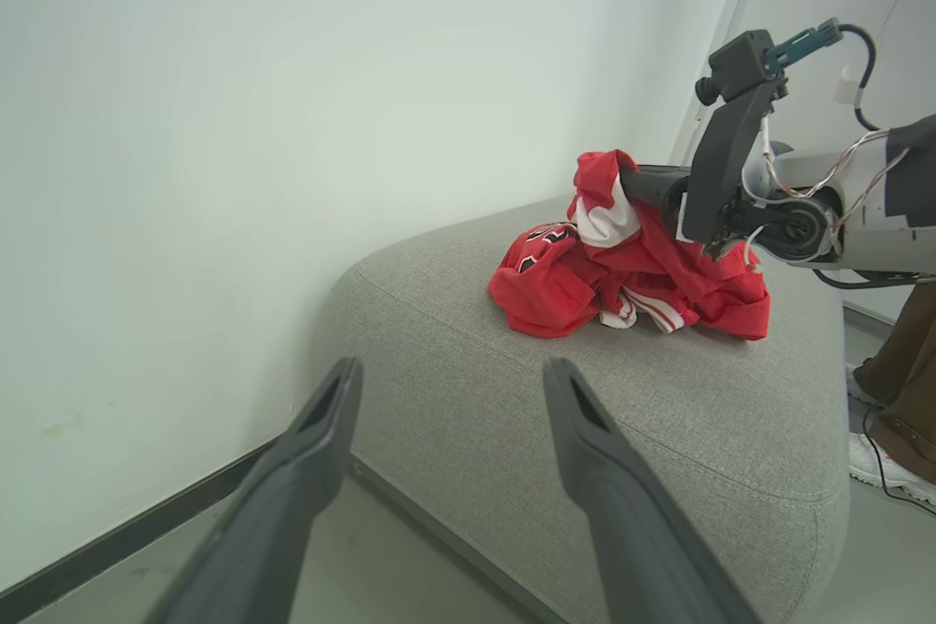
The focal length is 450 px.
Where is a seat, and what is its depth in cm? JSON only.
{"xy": [694, 409], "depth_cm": 37.3}
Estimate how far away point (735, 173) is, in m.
0.282
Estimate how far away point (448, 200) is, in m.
0.694
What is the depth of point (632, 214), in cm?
34.6
